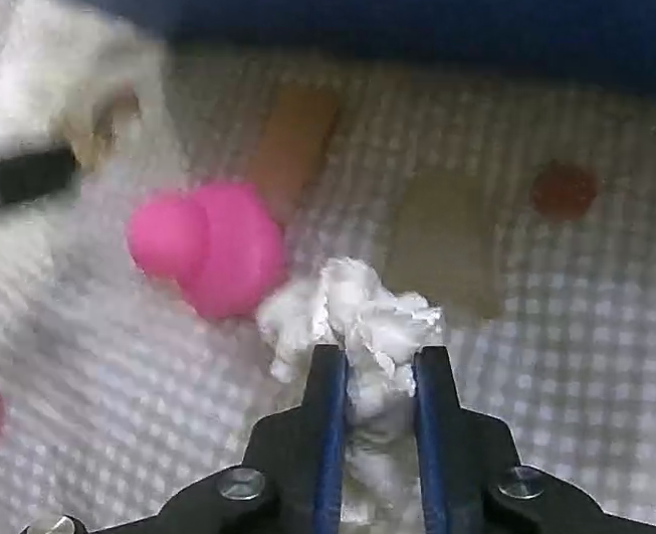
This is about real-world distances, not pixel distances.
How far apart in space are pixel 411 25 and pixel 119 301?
0.451 feet

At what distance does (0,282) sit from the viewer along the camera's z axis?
245 millimetres

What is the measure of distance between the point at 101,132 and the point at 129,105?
0.057 ft

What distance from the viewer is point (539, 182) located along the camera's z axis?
0.183m

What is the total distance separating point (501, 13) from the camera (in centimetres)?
12.8

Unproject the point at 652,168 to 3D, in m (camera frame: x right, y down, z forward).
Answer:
(0.098, -0.029, 0.168)

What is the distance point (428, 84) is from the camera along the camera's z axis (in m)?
0.207

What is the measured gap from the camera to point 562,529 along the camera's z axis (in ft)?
0.226

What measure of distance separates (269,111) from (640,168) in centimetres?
13.4

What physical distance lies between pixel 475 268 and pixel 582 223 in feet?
0.114

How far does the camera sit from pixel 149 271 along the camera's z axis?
188 millimetres

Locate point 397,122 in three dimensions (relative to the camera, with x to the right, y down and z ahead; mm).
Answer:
(24, -50, 208)

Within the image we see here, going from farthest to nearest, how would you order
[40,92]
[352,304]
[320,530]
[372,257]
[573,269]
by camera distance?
[40,92] → [372,257] → [573,269] → [352,304] → [320,530]

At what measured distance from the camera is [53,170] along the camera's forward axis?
6.48 inches

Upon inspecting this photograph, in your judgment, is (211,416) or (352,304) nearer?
(352,304)

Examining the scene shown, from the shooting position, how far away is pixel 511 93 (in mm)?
195

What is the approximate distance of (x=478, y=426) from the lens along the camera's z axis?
0.094 metres

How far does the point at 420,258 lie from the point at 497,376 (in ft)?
0.146

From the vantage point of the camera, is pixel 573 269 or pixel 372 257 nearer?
pixel 573 269

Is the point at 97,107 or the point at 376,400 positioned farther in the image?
the point at 97,107

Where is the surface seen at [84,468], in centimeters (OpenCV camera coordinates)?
(-8.2, 6.8, 18.8)

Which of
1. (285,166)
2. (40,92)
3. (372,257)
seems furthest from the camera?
(40,92)

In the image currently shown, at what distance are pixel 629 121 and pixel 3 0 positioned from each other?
38.6 centimetres
